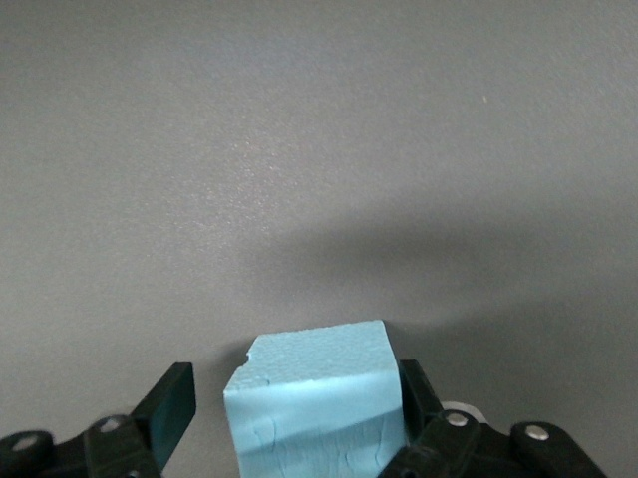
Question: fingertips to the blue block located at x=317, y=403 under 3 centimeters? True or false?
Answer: False.

